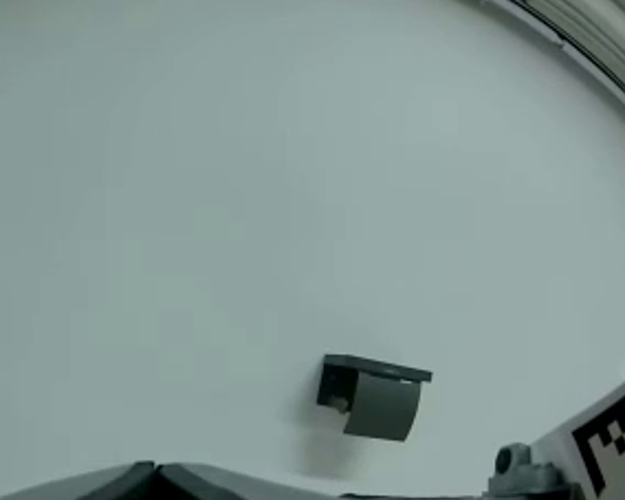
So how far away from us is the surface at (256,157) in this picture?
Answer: Estimated at 721 mm.
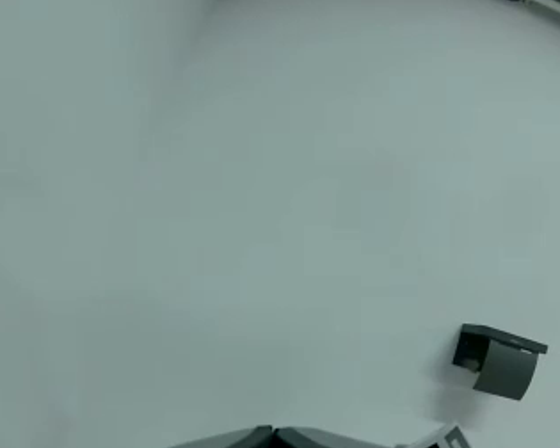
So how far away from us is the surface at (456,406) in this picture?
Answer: Estimated at 450 mm.
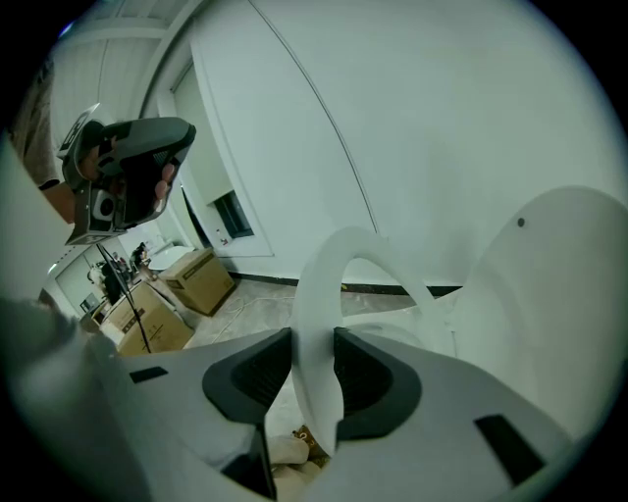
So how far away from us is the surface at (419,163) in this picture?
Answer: Estimated at 538 mm.
